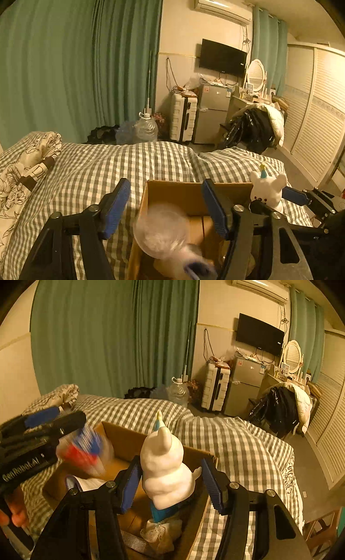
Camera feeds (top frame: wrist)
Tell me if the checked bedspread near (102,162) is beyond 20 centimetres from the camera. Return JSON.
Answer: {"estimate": true}
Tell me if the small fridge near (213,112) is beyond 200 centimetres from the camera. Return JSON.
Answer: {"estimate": false}
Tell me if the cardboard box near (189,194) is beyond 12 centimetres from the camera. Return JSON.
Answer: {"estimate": true}
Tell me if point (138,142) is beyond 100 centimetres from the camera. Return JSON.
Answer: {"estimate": true}
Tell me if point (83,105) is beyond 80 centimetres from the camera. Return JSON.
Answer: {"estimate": true}
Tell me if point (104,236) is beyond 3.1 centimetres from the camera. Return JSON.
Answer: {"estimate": true}
